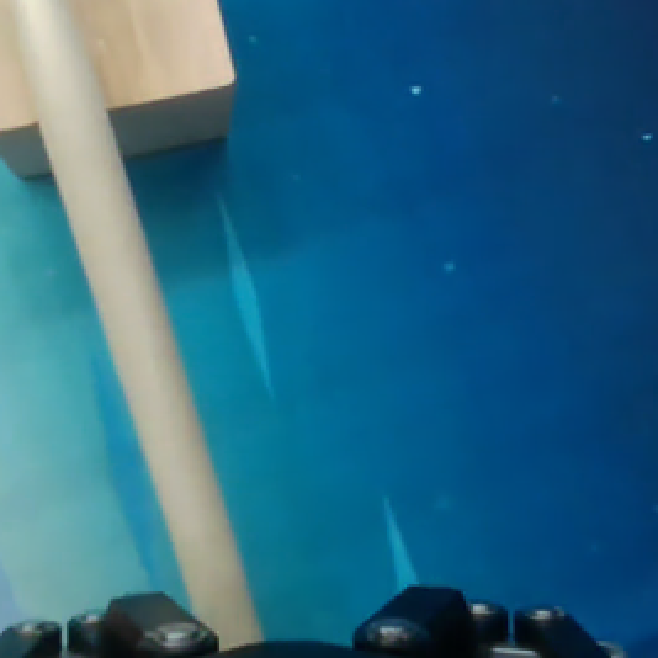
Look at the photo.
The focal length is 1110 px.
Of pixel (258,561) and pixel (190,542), pixel (258,561) is lower.
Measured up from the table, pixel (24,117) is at 5.7 cm.
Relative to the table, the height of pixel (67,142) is 6.7 cm.
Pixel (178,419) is 4.7 cm above the table.
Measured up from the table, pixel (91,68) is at 6.5 cm.
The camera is 30.5 cm above the table.
